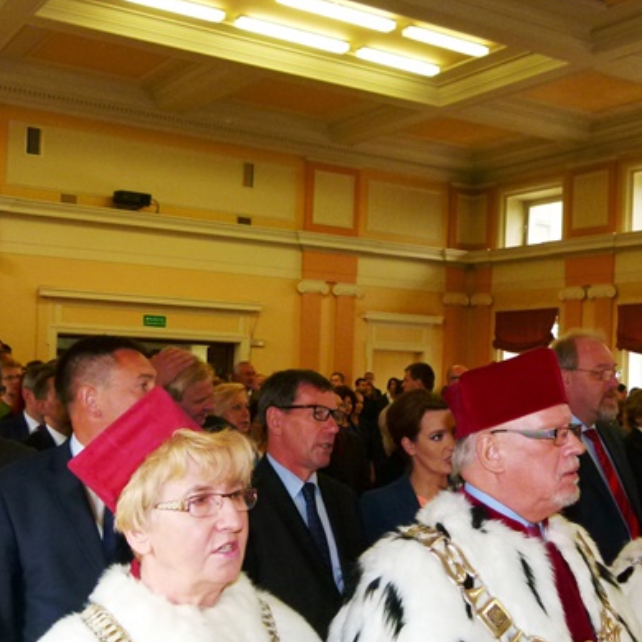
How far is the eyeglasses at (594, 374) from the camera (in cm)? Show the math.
Endpoints: (565, 373), (618, 371)
Actual size ≈ 13.4 cm
Size in the image = √((618 - 565)² + (373 - 371)²) = 53 px
Focal length ≈ 970 px
Distance = focal length × actual size / size in the image = 970 × 13.4 / 53 = 245.2 cm
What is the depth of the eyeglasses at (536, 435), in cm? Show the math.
Endpoints: (491, 434), (581, 430)
Actual size ≈ 15.0 cm
Size in the image = √((581 - 491)² + (434 - 430)²) = 90 px
Distance = focal length × actual size / size in the image = 970 × 15.0 / 90 = 161.7 cm
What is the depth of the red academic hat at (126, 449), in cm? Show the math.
Endpoints: (88, 489), (177, 404)
Actual size ≈ 18.3 cm
Size in the image = √((177 - 88)² + (489 - 404)²) = 123 px
Distance = focal length × actual size / size in the image = 970 × 18.3 / 123 = 144.3 cm
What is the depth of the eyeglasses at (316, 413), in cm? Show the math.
Endpoints: (279, 406), (344, 419)
Actual size ≈ 15.8 cm
Size in the image = √((344 - 279)² + (419 - 406)²) = 66 px
Distance = focal length × actual size / size in the image = 970 × 15.8 / 66 = 232.2 cm
